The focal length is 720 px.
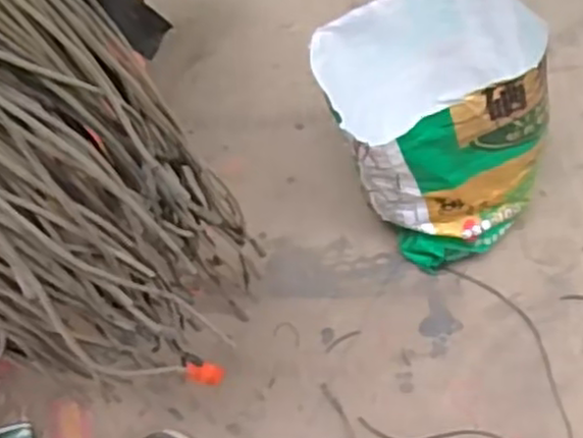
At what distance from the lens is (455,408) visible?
81.1 centimetres

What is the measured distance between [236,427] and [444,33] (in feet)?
1.710

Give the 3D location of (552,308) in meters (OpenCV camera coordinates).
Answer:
(0.321, 0.108, 0.840)

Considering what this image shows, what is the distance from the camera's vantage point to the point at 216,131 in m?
1.031

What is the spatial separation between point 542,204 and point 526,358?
0.700ft

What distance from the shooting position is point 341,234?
0.936 meters

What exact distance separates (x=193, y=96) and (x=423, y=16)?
1.216 ft

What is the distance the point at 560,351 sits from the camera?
814 mm

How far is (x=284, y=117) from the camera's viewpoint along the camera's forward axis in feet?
3.440

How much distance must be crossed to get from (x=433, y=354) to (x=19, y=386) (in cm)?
48.2

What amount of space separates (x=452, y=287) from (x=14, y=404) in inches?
20.84

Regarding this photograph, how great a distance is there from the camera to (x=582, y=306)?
2.740 feet

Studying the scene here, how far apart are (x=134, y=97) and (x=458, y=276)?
0.482m

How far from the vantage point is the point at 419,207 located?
2.644 feet

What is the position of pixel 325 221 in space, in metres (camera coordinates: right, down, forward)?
(0.048, 0.005, 0.949)

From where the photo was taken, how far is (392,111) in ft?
2.990

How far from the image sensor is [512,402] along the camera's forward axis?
0.800 metres

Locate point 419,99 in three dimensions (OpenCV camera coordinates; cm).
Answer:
(16.4, -14.9, 91.9)
